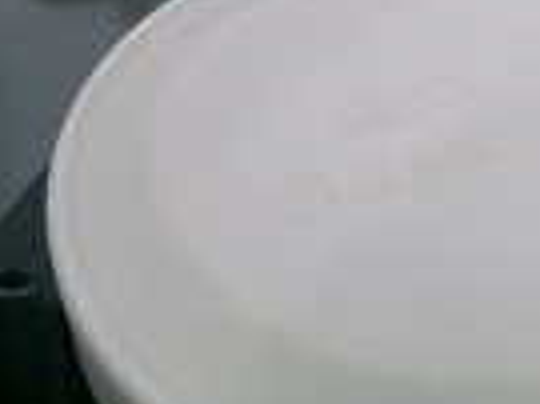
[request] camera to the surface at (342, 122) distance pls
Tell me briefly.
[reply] I'd say 3 in.
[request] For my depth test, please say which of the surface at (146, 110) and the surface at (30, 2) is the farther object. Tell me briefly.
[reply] The surface at (30, 2) is further away.
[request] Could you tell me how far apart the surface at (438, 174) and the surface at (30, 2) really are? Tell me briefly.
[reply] I get 11 in.
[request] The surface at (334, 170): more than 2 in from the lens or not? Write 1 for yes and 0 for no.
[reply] 1
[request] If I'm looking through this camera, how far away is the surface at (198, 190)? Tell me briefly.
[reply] It's 3 in away.
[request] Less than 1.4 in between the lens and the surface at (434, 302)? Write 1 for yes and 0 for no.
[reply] 0
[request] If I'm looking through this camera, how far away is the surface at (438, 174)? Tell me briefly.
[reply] It's roughly 3 in from the lens.
